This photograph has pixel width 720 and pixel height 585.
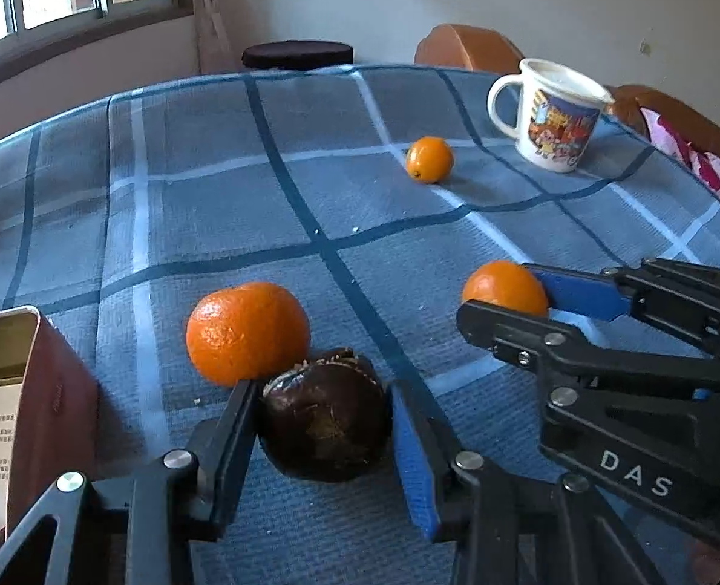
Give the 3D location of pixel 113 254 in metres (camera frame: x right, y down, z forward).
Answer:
(-0.148, -0.023, 0.188)

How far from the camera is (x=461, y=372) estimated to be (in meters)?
0.157

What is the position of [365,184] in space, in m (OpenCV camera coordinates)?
(0.005, -0.077, 0.258)

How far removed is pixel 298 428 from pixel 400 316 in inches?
3.48

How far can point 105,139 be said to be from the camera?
235 mm

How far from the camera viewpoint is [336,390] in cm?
10.5

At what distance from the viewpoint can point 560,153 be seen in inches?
12.34

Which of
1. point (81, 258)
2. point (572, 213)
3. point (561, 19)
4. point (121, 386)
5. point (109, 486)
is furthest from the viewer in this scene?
point (561, 19)

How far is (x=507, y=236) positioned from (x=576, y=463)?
0.181 m

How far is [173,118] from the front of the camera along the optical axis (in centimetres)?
25.5

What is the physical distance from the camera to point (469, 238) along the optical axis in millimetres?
225

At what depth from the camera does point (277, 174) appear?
256 mm

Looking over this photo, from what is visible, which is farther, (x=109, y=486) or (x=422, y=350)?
(x=422, y=350)

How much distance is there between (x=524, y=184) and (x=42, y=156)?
417mm

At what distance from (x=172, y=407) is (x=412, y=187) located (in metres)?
0.212

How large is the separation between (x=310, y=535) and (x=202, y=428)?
0.178 feet

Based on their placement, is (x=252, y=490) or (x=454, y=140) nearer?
(x=252, y=490)

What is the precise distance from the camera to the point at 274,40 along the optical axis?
198.9cm

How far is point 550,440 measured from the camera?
0.074 metres

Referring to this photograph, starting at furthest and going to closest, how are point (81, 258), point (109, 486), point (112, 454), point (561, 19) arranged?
point (561, 19) → point (81, 258) → point (112, 454) → point (109, 486)

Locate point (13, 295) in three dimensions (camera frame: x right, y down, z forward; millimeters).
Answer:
(-217, 2, 159)

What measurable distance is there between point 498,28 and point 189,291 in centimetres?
251.7

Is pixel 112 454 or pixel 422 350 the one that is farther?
pixel 422 350
